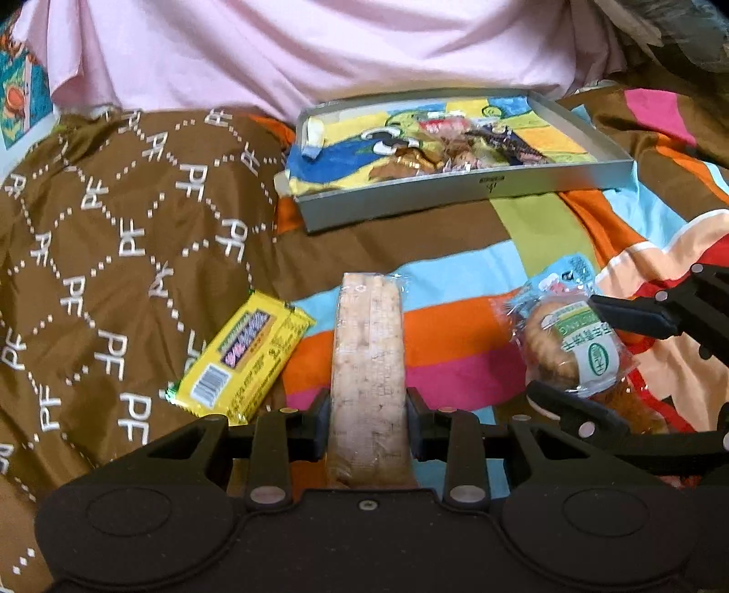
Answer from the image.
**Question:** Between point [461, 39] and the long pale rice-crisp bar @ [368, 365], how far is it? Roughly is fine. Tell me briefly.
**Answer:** Estimated: 48 centimeters.

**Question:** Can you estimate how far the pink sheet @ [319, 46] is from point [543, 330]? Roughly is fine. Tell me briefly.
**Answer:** About 42 centimeters.

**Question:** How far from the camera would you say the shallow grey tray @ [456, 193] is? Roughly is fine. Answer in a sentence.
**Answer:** It's about 27 centimeters away.

